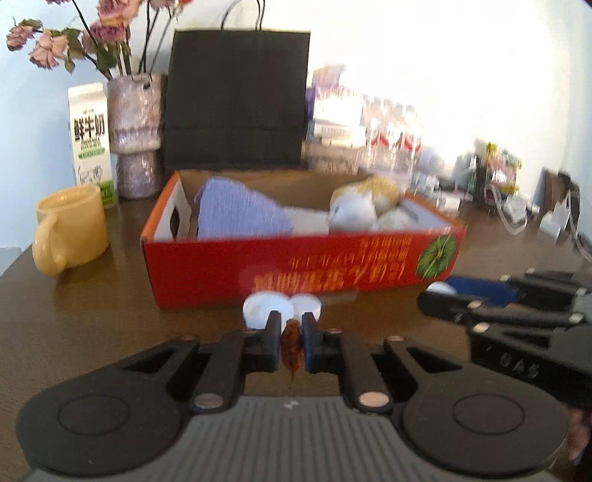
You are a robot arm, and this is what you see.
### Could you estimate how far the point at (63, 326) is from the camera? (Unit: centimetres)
I'd estimate 18.4cm.

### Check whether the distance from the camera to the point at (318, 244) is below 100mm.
No

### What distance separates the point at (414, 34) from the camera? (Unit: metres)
Estimated at 0.538m.

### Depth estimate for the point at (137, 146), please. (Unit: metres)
That's 0.433m.

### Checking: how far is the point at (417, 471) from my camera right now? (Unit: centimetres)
3.4cm, roughly.

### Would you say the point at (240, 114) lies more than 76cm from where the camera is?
No

